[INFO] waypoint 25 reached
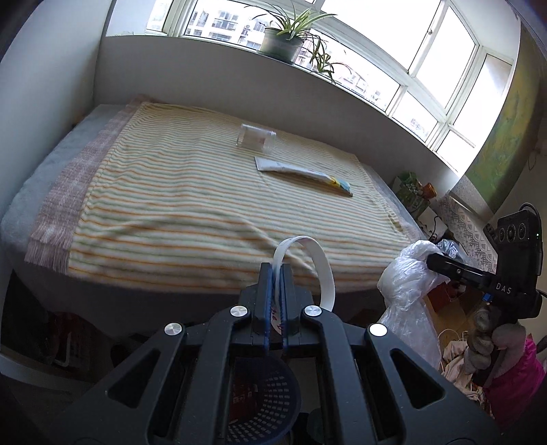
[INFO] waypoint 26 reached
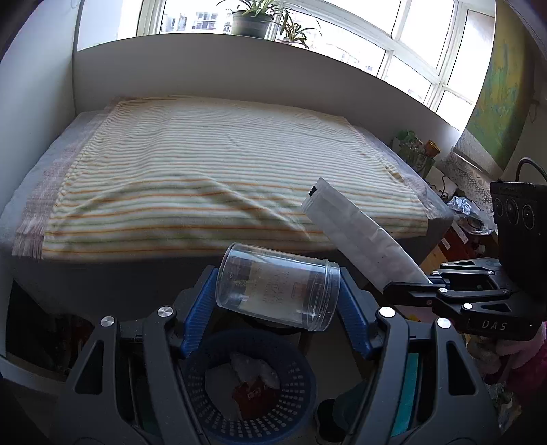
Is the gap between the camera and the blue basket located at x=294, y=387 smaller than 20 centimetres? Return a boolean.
False
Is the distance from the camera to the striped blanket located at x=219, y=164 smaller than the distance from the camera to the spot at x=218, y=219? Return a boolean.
False
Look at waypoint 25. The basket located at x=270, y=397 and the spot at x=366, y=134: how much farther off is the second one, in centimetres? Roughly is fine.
21
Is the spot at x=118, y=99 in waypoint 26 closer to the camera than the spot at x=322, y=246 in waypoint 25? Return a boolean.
False
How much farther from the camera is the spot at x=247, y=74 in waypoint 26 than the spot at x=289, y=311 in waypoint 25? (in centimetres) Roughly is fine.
36
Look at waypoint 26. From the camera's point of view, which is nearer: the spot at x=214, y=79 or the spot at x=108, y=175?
spot at x=108, y=175
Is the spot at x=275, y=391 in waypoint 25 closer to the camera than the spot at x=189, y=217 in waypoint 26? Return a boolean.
False
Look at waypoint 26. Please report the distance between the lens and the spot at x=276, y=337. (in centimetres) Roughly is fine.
36
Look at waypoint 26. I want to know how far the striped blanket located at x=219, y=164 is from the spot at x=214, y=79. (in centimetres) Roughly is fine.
35
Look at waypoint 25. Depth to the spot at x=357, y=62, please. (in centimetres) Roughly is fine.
106
